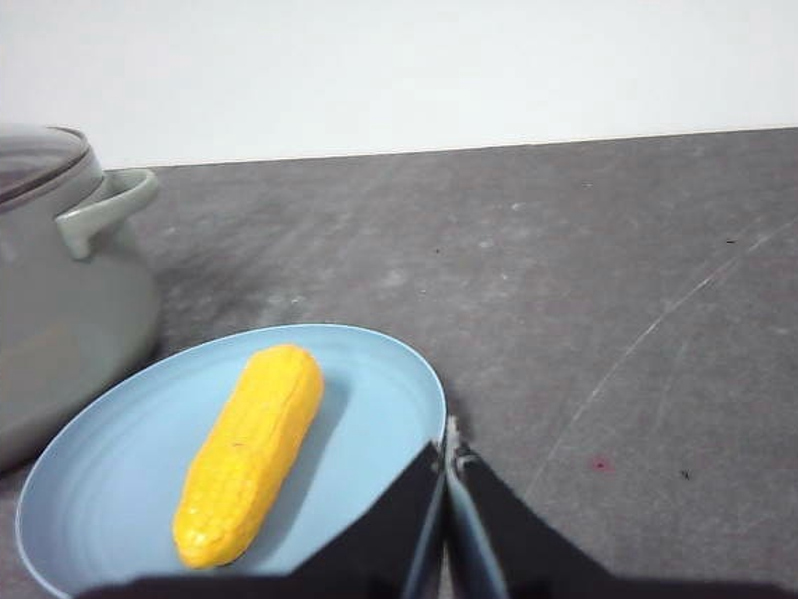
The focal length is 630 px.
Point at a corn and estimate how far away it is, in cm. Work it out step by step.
Pixel: (246, 457)
Edges: (206, 437), (283, 477)
Apparent span = √((283 - 206)² + (477 - 437)²) = 87 px
True span ≈ 3.9 cm
Depth = focal length · true span / apparent span = 630 · 3.9 / 87 = 28.2 cm
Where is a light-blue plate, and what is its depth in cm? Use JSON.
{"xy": [99, 496], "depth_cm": 30.7}
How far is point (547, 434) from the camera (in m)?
0.32
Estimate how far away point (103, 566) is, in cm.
27.0
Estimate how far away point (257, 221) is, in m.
0.63
